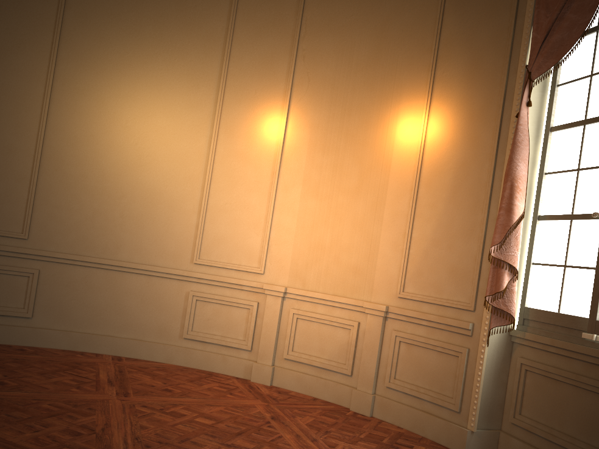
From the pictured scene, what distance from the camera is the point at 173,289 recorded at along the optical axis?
16.9 ft

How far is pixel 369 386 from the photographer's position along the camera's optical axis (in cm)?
423

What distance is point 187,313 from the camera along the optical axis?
5.09 metres

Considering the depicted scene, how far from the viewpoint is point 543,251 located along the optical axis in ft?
11.8

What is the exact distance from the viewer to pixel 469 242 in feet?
12.6

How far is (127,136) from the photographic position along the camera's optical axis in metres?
5.26

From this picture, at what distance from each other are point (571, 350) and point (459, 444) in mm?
1008

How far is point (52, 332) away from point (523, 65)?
14.9ft

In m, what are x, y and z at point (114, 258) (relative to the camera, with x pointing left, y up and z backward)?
(1.75, -0.33, -5.19)

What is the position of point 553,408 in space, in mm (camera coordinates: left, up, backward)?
(-1601, -1158, -3288)

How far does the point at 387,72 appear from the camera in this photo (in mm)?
4625

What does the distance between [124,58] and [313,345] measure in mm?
3240

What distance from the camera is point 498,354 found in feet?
12.0

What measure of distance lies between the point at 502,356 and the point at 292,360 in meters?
1.85

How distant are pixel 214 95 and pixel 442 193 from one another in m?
2.43

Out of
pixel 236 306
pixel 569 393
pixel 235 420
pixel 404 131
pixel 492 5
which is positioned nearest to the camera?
pixel 569 393

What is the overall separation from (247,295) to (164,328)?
34.4 inches

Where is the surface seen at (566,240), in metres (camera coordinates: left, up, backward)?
(-1.73, -0.10, -3.44)

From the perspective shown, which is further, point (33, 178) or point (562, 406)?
point (33, 178)

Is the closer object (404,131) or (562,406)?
(562,406)

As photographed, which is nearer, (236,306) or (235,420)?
(235,420)

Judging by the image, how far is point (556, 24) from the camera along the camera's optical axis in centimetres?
350

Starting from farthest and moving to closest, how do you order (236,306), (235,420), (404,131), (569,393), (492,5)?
1. (236,306)
2. (404,131)
3. (492,5)
4. (235,420)
5. (569,393)
